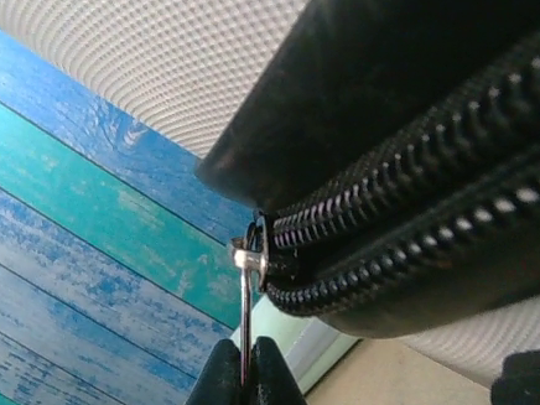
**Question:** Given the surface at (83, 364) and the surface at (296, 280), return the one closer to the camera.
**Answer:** The surface at (296, 280).

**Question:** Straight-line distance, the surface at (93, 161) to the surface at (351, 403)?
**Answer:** 340mm.

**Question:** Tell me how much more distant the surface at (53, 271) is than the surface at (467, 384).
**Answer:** 326mm.

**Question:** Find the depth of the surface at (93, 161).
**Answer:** 468mm.

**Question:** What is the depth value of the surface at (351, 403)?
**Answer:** 245mm.

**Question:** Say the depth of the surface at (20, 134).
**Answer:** 460mm.

